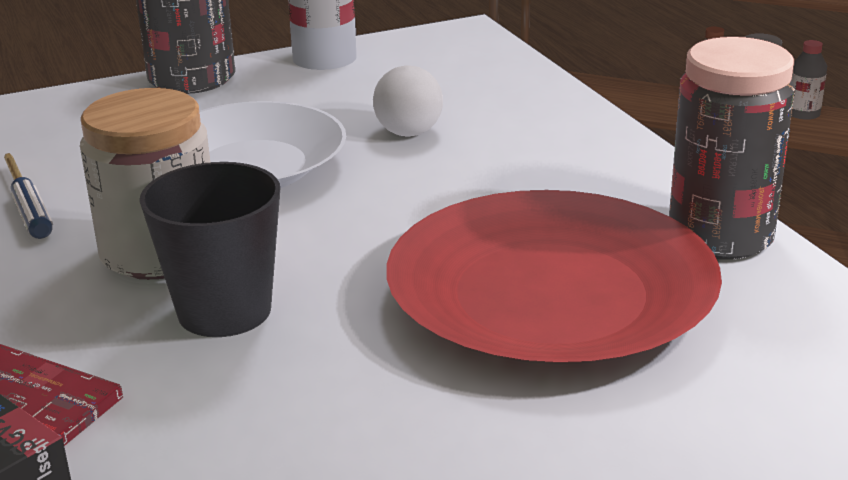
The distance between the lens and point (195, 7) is 106 cm.
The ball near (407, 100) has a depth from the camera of 98 cm.
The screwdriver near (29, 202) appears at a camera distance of 89 cm.
